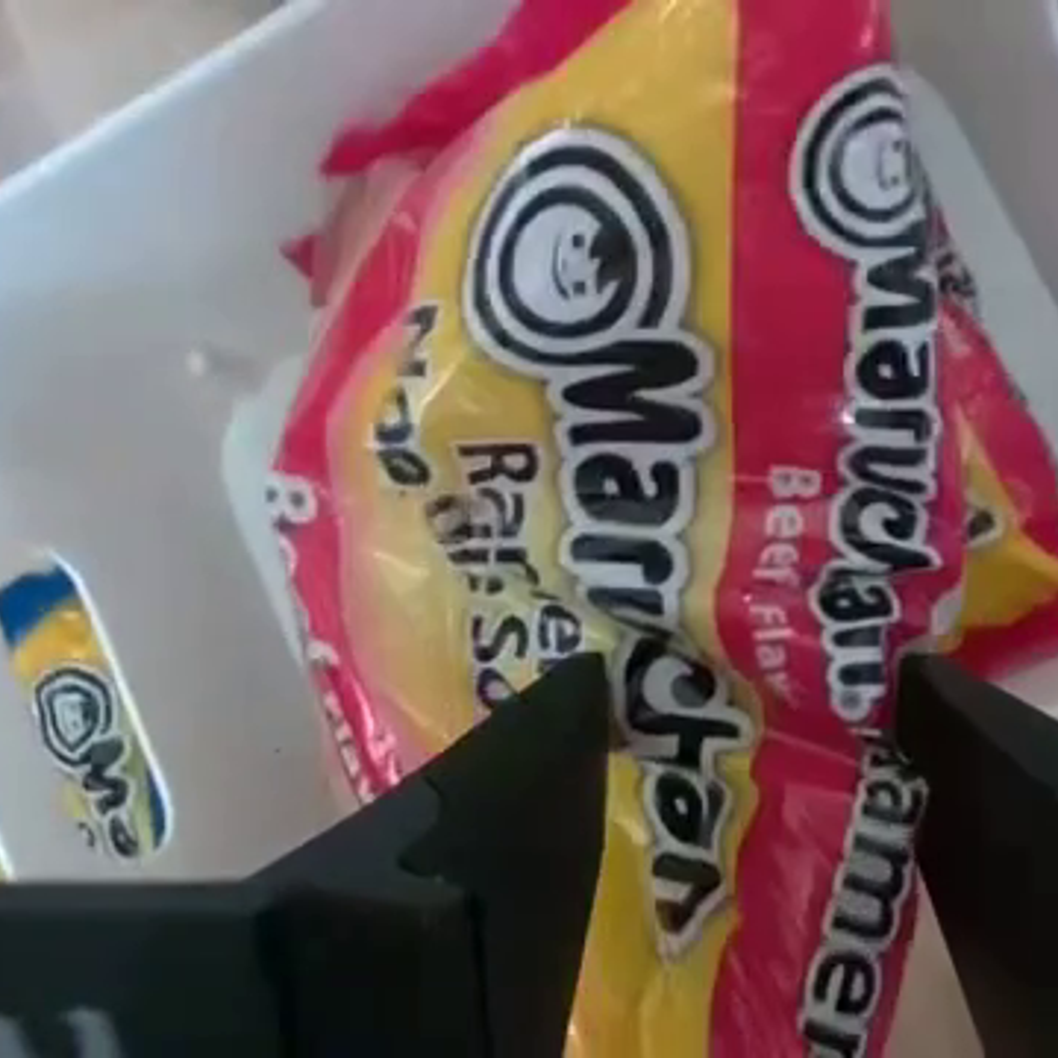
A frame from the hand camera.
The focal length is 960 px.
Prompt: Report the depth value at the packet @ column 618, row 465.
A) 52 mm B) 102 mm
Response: B) 102 mm

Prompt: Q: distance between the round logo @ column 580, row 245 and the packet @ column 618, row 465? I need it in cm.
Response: 2.4 cm

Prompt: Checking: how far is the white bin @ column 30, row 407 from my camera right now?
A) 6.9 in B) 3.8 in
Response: A) 6.9 in

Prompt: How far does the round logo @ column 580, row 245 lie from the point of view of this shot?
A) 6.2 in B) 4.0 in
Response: B) 4.0 in

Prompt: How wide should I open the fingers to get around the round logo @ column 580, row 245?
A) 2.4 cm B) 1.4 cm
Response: A) 2.4 cm

